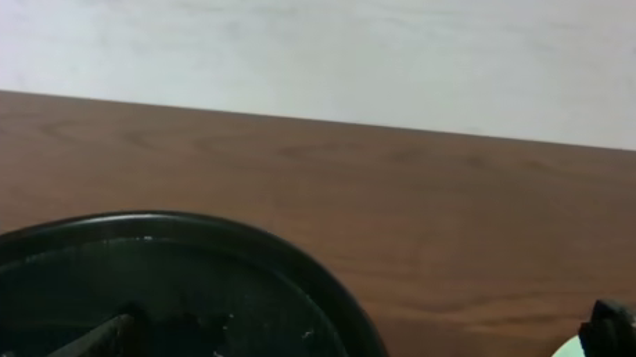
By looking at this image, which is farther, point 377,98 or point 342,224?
point 377,98

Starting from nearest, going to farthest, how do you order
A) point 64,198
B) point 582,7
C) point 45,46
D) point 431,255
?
point 431,255 < point 64,198 < point 582,7 < point 45,46

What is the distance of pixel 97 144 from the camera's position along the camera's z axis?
0.544 metres

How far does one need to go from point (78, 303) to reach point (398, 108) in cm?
43.1

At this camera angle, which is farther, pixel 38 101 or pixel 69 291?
pixel 38 101

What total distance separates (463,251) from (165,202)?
11.12 inches

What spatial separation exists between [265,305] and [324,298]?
43 millimetres

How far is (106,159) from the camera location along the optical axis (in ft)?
1.687

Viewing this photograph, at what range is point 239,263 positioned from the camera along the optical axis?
0.360 meters

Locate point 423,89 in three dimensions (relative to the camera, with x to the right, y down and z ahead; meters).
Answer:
(0.140, -0.118, 0.585)

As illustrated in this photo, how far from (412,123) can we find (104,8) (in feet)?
1.400

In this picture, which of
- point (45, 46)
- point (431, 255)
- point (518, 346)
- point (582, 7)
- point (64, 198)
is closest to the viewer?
point (518, 346)

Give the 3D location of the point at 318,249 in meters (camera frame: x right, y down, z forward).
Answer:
(0.001, 0.061, 0.387)

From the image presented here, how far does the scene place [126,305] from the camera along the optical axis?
12.88 inches

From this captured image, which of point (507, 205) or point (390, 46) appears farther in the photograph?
point (390, 46)

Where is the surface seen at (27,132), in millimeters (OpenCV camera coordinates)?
(-350, -56, 567)

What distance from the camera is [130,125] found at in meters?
0.594

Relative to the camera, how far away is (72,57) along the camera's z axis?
2.091 ft

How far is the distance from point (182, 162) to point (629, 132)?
1.883ft

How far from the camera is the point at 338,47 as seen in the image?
1.879 ft

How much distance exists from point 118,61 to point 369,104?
34.4 centimetres

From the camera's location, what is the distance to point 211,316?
12.54 inches

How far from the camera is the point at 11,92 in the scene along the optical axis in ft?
2.234
